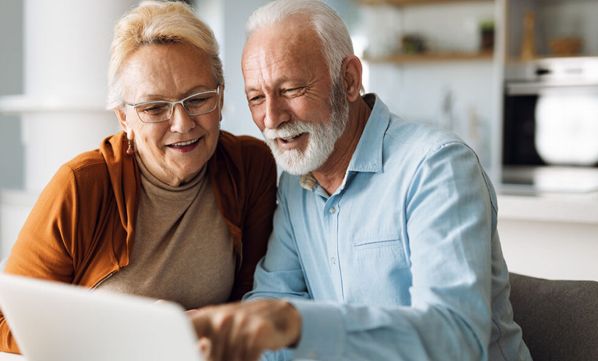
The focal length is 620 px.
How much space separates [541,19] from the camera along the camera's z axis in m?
4.56

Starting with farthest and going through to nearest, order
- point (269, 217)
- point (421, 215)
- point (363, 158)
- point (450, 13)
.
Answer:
point (450, 13)
point (269, 217)
point (363, 158)
point (421, 215)

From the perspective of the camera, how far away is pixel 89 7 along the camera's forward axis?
7.53 ft

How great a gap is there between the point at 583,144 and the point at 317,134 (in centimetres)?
330

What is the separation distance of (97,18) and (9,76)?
2.23 metres

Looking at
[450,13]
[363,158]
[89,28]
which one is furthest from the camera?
[450,13]

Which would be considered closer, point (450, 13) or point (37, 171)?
point (37, 171)

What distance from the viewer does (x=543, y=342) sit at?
4.50 feet

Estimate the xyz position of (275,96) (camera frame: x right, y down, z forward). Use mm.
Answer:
(-53, -187, 1378)

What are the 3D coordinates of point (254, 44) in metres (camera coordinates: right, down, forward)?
(-0.10, -0.30, 1.38)

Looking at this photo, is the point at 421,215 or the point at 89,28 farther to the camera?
the point at 89,28

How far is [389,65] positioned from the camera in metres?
5.31

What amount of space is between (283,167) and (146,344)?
2.56 feet

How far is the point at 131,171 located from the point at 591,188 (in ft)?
7.83

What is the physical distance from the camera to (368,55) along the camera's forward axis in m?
5.40

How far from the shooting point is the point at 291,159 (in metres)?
1.41

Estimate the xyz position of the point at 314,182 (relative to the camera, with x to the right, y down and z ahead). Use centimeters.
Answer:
(4, 0, 149)

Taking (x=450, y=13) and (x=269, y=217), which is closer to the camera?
(x=269, y=217)

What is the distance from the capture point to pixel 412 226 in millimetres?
1174

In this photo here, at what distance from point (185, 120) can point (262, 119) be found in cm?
18

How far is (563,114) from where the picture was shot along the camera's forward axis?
4.17 meters

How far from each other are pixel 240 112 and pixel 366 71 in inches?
48.1

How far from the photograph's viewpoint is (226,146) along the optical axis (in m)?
1.67
